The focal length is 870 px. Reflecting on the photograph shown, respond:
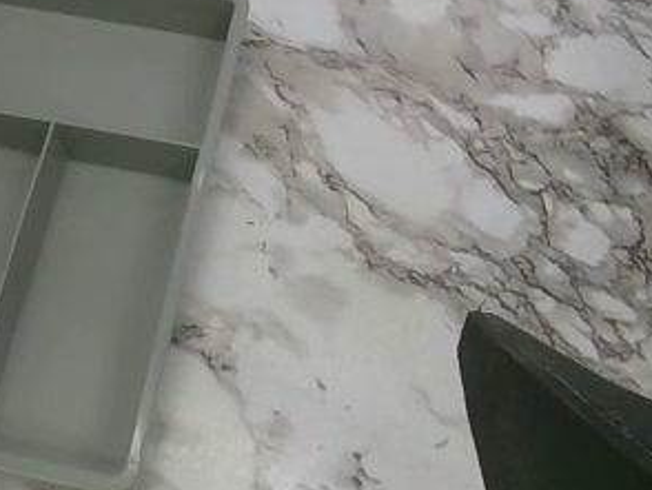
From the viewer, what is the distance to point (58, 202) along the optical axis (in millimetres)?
391

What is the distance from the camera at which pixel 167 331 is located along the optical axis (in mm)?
342

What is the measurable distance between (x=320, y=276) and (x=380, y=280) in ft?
0.088

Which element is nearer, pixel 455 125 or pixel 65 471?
pixel 65 471

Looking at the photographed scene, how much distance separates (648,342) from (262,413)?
17.3cm

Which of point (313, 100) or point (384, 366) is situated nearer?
point (384, 366)

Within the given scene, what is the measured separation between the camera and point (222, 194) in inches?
15.90

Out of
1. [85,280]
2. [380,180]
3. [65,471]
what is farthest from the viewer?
[380,180]

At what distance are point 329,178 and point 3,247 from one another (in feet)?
0.503

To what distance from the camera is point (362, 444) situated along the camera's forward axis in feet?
1.204

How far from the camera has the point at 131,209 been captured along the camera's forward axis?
0.393 metres

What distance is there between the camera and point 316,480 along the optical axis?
1.179 ft

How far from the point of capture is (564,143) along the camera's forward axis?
0.432 meters

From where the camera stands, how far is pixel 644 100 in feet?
1.462

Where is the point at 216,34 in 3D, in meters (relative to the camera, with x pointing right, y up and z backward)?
(-0.055, 0.105, -0.426)

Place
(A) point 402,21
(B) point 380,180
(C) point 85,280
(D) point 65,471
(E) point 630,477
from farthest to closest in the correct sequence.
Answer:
(A) point 402,21
(B) point 380,180
(C) point 85,280
(D) point 65,471
(E) point 630,477

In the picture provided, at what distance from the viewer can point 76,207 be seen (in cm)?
39.1

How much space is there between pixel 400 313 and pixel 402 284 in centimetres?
1.4

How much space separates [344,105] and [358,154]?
0.028 metres

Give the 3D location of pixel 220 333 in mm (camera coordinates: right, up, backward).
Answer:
(-46, -38, -378)

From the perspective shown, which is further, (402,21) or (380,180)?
(402,21)

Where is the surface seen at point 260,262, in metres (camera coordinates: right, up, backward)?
(-0.030, -0.008, -0.393)

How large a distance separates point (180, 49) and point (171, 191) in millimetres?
78
